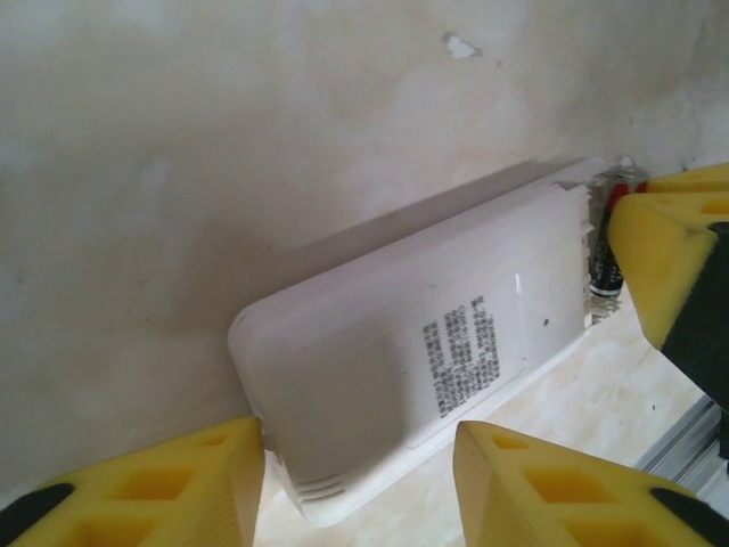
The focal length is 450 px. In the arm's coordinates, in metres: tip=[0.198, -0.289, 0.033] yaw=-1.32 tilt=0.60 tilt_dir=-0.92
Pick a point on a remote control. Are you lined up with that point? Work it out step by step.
Remote control: pixel (399, 366)
Going straight down, the gripper lands at: (357, 437)
Error right in the picture ~ 0.011 m
Error up in the picture ~ 0.014 m
Picture right, in the arm's axes = (cos(yaw), sin(yaw)) = (cos(-1.32), sin(-1.32)) = (0.248, -0.969)
Picture up, in the arm's axes = (-sin(yaw), cos(yaw)) = (0.969, 0.248)
Move = error right * picture right + error up * picture up = 0.011 * (0.248, -0.969) + 0.014 * (0.969, 0.248) = (0.016, -0.007) m
Target = tip + move = (0.198, -0.289) + (0.016, -0.007) = (0.214, -0.296) m
Length of the move = sqrt(0.016**2 + (-0.007)**2) = 0.017 m
Lined up (within 0.02 m)? 0.017 < 0.02, so yes
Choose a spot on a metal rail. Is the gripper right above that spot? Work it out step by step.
Metal rail: pixel (682, 446)
Going straight down, the gripper lands at: (357, 437)
Error right in the picture ~ 0.213 m
Error up in the picture ~ -0.086 m
Picture right, in the arm's axes = (cos(yaw), sin(yaw)) = (cos(-1.32), sin(-1.32)) = (0.248, -0.969)
Picture up, in the arm's axes = (-sin(yaw), cos(yaw)) = (0.969, 0.248)
Move = error right * picture right + error up * picture up = 0.213 * (0.248, -0.969) + (-0.086) * (0.969, 0.248) = (-0.031, -0.228) m
Target = tip + move = (0.198, -0.289) + (-0.031, -0.228) = (0.167, -0.517) m
Length of the move = sqrt((-0.031)**2 + (-0.228)**2) = 0.230 m
Lined up (within 0.02 m)? 0.230 >= 0.02, so no
